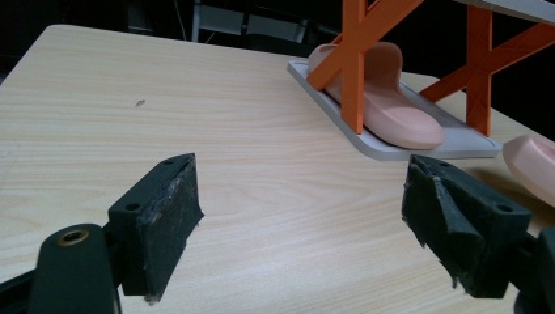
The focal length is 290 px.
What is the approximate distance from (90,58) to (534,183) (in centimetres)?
49.6

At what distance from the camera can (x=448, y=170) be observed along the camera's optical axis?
0.087 meters

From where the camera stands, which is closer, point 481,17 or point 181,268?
point 181,268

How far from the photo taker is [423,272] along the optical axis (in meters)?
0.198

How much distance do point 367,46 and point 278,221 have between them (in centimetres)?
21.8

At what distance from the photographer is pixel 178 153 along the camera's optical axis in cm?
23.8

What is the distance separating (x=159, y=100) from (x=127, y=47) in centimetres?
15.4

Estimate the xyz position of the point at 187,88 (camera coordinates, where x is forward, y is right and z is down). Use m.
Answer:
(0.337, -0.106, -0.082)

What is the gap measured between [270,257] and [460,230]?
4.97 inches

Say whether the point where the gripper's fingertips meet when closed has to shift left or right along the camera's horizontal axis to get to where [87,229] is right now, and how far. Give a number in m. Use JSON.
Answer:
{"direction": "left", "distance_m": 0.052}

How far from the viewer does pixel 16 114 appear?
0.753ft

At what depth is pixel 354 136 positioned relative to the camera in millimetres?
321

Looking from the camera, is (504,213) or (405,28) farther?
(405,28)

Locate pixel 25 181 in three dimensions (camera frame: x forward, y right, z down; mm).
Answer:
(181, -161, 15)

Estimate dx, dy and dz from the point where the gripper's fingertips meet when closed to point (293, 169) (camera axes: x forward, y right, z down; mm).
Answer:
(145, 5, 4)

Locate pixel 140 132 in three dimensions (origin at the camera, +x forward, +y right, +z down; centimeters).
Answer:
(24.8, -12.0, -2.1)

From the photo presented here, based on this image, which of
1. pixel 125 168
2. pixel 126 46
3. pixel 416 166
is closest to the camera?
pixel 416 166

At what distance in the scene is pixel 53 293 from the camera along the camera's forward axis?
46 mm

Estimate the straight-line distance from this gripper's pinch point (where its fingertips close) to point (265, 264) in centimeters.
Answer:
8.5

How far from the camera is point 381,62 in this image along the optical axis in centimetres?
38.4

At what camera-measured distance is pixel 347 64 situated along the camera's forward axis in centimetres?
33.0

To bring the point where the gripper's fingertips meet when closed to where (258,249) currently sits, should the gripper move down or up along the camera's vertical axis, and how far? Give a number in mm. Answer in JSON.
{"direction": "down", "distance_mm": 51}

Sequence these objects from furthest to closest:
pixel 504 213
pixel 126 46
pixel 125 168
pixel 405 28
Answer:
pixel 405 28 > pixel 126 46 > pixel 125 168 > pixel 504 213

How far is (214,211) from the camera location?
0.197m

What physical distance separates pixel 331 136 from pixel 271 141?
0.079 metres

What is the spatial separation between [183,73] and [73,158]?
0.195 m

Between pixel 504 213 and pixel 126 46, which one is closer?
pixel 504 213
